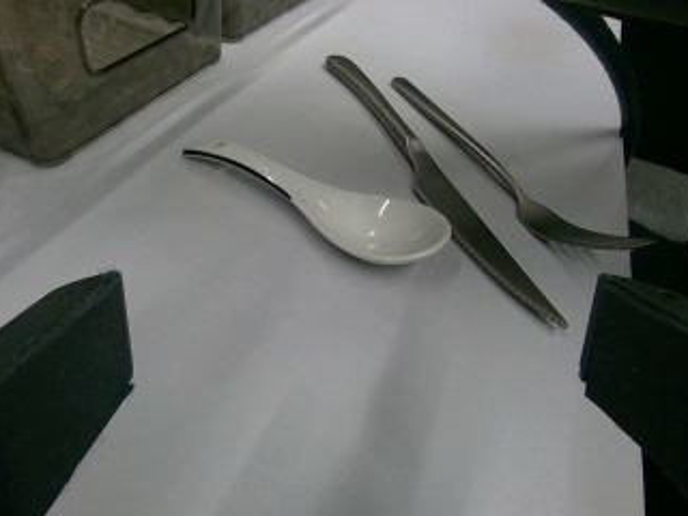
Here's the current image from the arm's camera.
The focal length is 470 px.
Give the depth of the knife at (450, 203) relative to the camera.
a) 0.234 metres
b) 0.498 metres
a
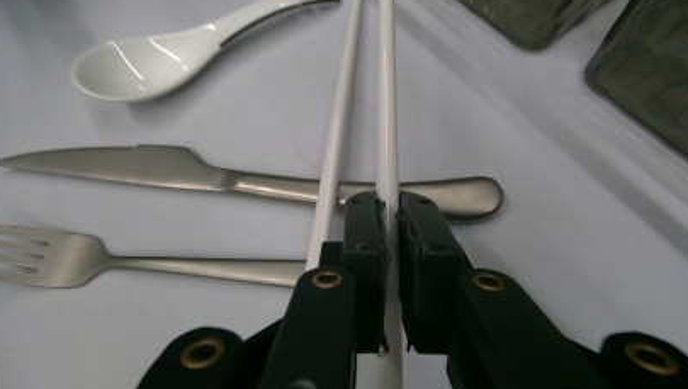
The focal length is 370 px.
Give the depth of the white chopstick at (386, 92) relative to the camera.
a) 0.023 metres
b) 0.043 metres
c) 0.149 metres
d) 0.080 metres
c
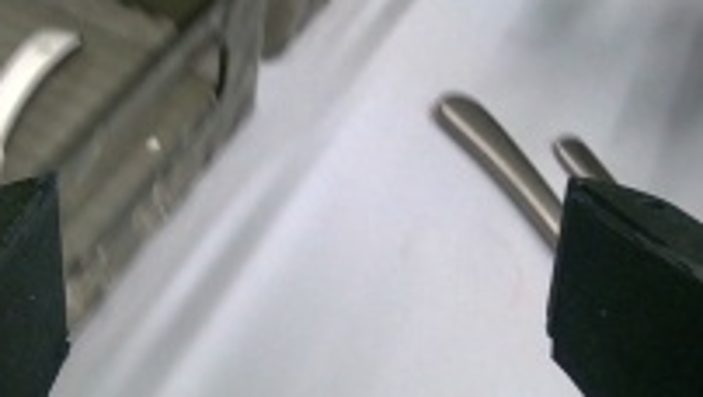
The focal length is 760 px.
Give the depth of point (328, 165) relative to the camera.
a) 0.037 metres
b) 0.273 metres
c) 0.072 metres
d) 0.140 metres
b
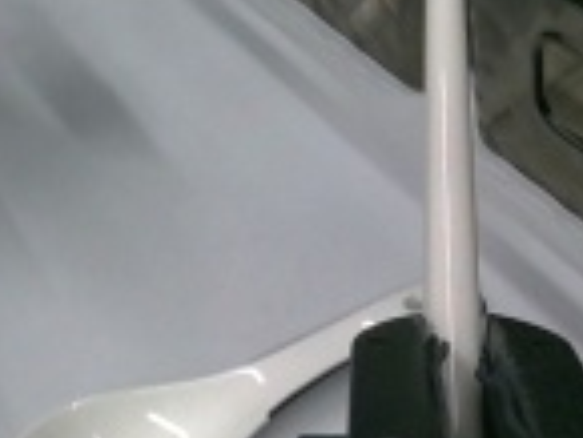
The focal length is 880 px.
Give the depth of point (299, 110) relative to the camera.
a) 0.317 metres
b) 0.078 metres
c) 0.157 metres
a
